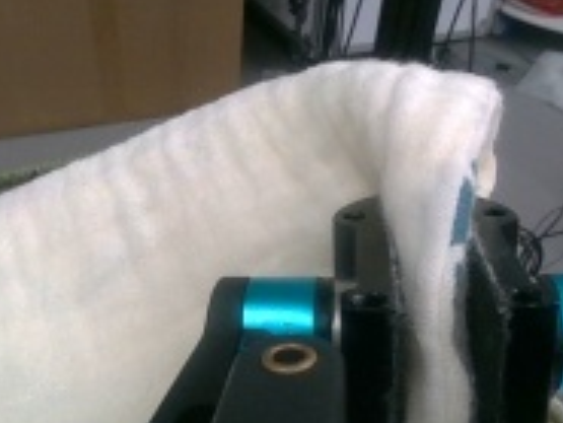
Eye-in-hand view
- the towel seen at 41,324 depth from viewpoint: 170 mm
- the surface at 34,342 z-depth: 170 mm
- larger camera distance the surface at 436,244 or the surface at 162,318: the surface at 162,318
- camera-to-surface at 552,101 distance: 2205 mm
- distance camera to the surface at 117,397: 167 mm
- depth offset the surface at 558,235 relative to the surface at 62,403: 1442 mm
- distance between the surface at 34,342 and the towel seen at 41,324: 5 mm
